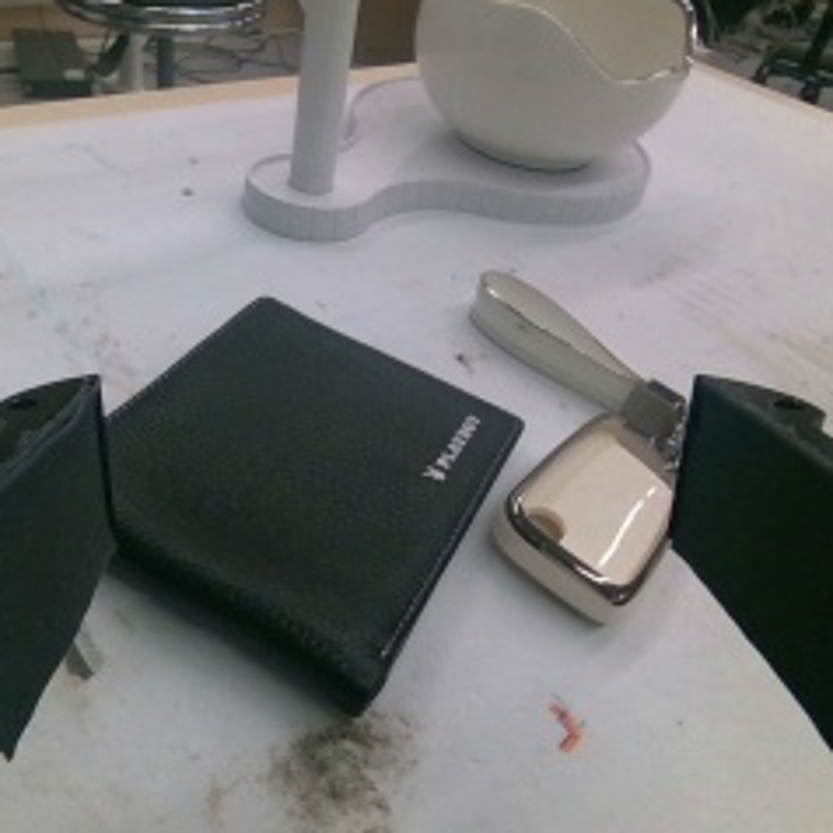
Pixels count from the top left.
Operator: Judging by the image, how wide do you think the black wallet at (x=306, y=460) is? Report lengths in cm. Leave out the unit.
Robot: 10
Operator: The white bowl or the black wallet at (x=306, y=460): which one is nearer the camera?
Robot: black wallet
